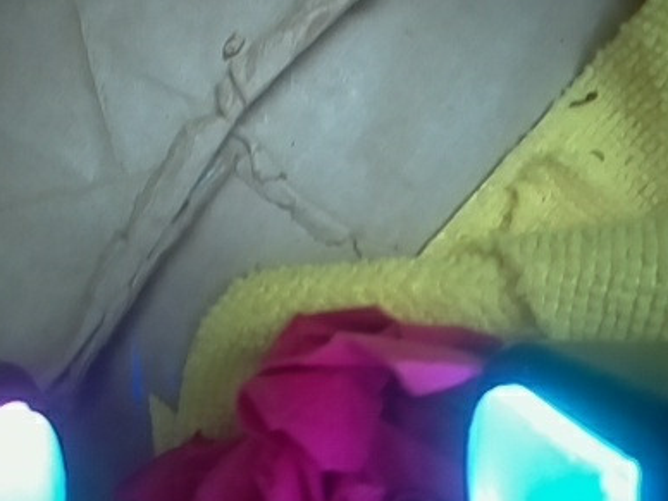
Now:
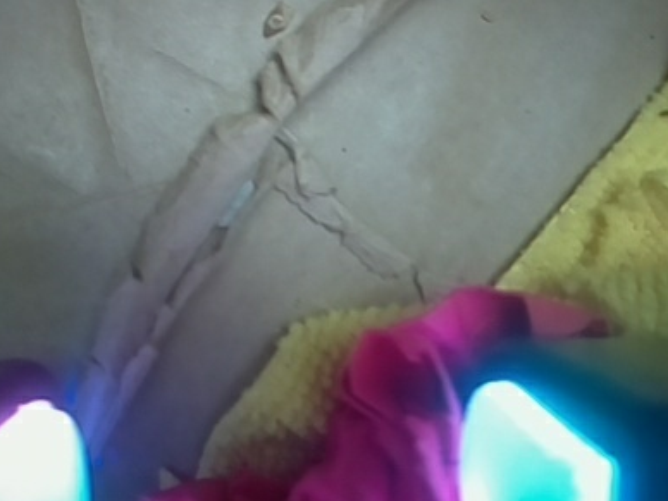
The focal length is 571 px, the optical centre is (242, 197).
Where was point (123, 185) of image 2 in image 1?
[119, 174]
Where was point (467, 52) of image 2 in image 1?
[391, 62]
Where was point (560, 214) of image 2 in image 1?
[480, 191]
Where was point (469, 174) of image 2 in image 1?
[396, 160]
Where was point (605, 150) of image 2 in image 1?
[519, 137]
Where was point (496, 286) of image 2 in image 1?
[423, 251]
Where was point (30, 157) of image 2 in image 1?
[52, 155]
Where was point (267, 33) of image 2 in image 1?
[225, 56]
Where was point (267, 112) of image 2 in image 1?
[223, 115]
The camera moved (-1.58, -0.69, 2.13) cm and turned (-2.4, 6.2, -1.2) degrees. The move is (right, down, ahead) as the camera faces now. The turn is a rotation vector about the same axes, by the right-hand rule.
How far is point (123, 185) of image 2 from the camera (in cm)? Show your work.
Same point in image 1: (119, 174)
Lens distortion: small
Without the rotation = (119, 174) rotated by (2.4, -6.2, 1.2) degrees = (53, 146)
Disparity in x = 53 − 123 = -70 px
Pixels from centre = 53 − 242 = -189 px
Depth = (focal length × move right − pixels from centre × move ahead) / disparity = (571 × (-1.58) − (-189) × 2.13) / (-70) = (-902.18 − (-402.57)) / (-70) = -499.61 / (-70) = 7.1 cm
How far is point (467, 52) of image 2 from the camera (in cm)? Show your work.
Same point in image 1: (391, 62)
Lens distortion: small
Without the rotation = (391, 62) rotated by (2.4, -6.2, 1.2) degrees = (331, 42)
Disparity in x = 331 − 467 = -136 px
Pixels from centre = 331 − 242 = 89 px
Depth = (focal length × move right − pixels from centre × move ahead) / disparity = (571 × (-1.58) − 89 × 2.13) / (-136) = (-902.18 − 189.57) / (-136) = -1091.75 / (-136) = 8.0 cm
